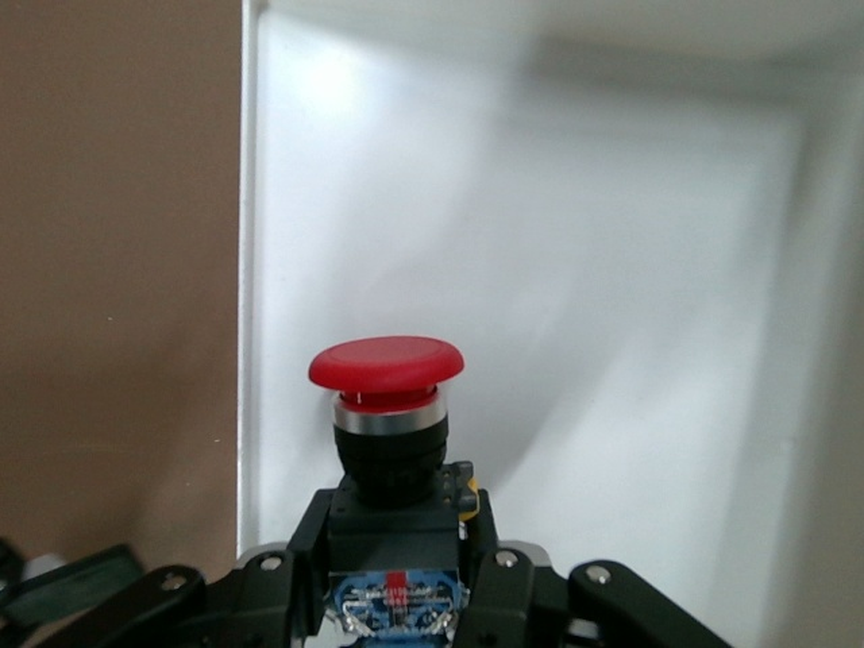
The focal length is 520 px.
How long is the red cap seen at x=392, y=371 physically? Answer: Approx. 4.0 cm.
